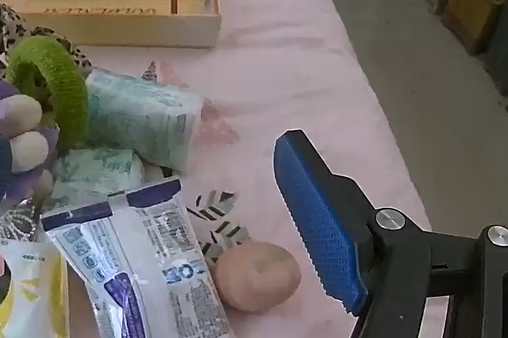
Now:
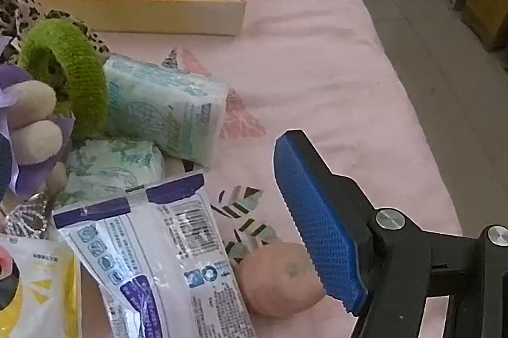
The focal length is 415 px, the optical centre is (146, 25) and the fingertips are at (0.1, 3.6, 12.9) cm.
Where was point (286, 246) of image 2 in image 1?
[255, 244]
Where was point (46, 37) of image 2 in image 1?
[31, 53]
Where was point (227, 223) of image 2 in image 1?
[203, 225]
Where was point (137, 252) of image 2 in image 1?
[118, 251]
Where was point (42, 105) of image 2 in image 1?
[29, 118]
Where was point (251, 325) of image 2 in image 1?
[226, 319]
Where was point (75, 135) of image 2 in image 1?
[60, 145]
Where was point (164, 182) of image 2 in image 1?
[143, 187]
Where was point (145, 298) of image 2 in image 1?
[126, 294]
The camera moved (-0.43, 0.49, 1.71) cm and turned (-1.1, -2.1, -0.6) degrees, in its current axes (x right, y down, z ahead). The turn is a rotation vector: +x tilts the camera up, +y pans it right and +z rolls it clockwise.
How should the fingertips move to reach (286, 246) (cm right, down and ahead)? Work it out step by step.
Match in image 1: (255, 244)
Lens distortion: too large to triangulate
Depth by eye ≈ 17.2 cm
Right of the camera ≈ 6.8 cm
Down from the camera ≈ 10.7 cm
Offset = (right, down, depth) - fingertips = (6.8, 10.7, 17.2) - (0.1, 3.6, 12.9) = (6.7, 7.1, 4.3) cm
Would the fingertips close on that exact spot? no
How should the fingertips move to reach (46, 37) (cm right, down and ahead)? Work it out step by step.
Match in image 1: (31, 53)
Lens distortion: small
Corrected for the turn = (31, 53) rotated by (1.1, 2.1, 0.6) degrees = (47, 44)
Disparity in y = 44 - 37 = 7 px, too small to triangulate
Depth by eye ≈ 24.0 cm
Right of the camera = (x - centre x) · depth / focal length = (46 - 146) · 24.0 / 415 = -5.8 cm
Down from the camera = (y - centre y) · depth / focal length = (37 - 25) · 24.0 / 415 = 0.7 cm
Offset = (right, down, depth) - fingertips = (-5.8, 0.7, 24.0) - (0.1, 3.6, 12.9) = (-5.9, -2.9, 11.1) cm
Would the fingertips close on that exact spot? no
